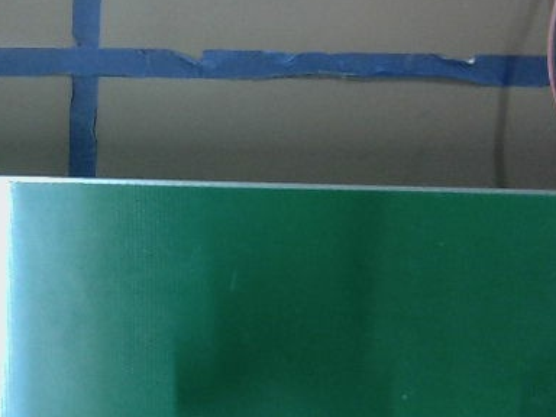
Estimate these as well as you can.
For this photo, is the spot at pixel (65, 71) or the spot at pixel (215, 278) closer to the camera? Answer in a sentence. It looks like the spot at pixel (215, 278) is nearer.
For the spot at pixel (443, 16) and the spot at pixel (335, 410), whose distance to the camera is larger? Answer in a sentence. That would be the spot at pixel (443, 16).
Quick one: depth of the spot at pixel (349, 339), in centimeters? Tell me briefly. Somewhere near 16.6 cm.
does the spot at pixel (524, 183) sit further than 56 cm away from the lens no
What depth does the camera see the spot at pixel (417, 23) at, in centimeters? Answer in a sentence. The spot at pixel (417, 23) sits about 23.0 cm away.
Using depth, how far is the spot at pixel (417, 23) from the spot at pixel (65, 71), in centimeters? Tell me briefly. Best guess: 12.2 cm.
